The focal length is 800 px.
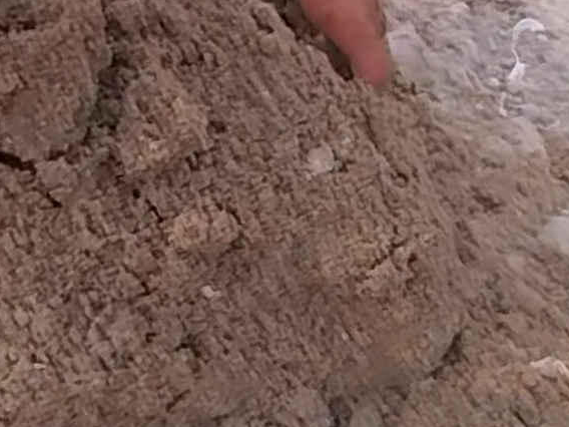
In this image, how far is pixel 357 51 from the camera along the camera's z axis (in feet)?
1.398

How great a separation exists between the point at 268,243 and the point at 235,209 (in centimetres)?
2.3

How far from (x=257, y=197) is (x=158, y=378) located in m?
0.095

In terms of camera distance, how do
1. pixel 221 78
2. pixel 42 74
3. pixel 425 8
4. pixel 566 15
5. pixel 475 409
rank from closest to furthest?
pixel 42 74, pixel 221 78, pixel 475 409, pixel 425 8, pixel 566 15

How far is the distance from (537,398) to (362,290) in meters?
0.121

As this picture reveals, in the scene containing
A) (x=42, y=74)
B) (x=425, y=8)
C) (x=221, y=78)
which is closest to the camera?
(x=42, y=74)

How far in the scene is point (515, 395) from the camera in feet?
1.435

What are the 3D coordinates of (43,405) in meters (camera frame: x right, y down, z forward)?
(-0.105, 0.083, 0.358)

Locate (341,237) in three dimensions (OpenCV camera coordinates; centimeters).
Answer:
(2.8, 1.1, 39.6)

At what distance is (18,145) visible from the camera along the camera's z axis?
0.353 metres

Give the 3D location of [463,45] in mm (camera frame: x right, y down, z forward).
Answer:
(146, -137, 644)

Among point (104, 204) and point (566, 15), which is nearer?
point (104, 204)

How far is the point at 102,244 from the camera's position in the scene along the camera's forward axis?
36.1 cm

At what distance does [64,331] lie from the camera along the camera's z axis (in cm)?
36.2

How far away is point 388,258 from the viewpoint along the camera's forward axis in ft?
1.313

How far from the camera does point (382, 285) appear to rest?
400mm

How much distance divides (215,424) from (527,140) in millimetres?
325

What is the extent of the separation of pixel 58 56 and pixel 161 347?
0.138 meters

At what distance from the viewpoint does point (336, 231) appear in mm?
396

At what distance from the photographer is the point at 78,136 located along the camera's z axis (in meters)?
0.356

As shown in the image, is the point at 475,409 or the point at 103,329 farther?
the point at 475,409

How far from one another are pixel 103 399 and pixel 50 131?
0.399ft

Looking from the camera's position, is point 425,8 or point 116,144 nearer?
point 116,144
